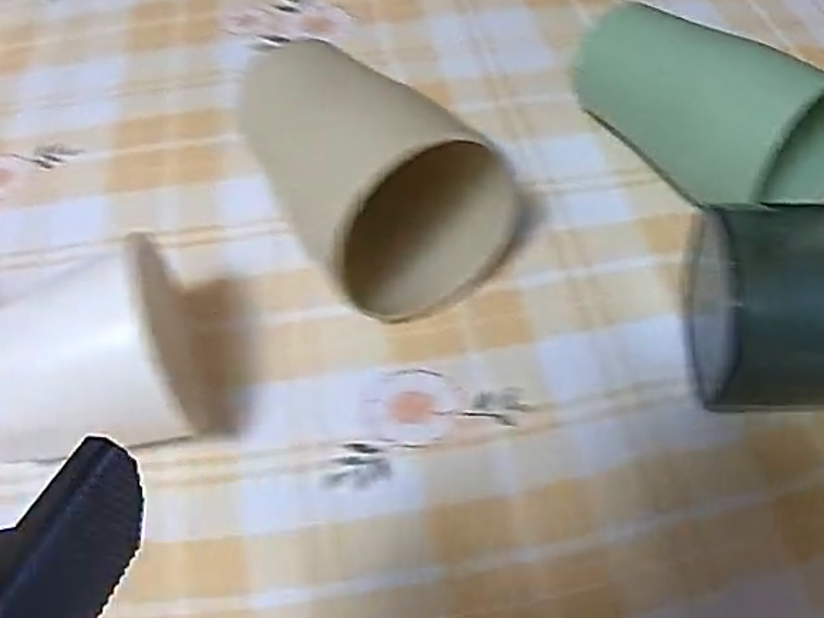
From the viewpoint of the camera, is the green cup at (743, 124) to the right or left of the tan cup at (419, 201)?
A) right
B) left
A

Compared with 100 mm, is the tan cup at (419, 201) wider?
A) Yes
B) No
B

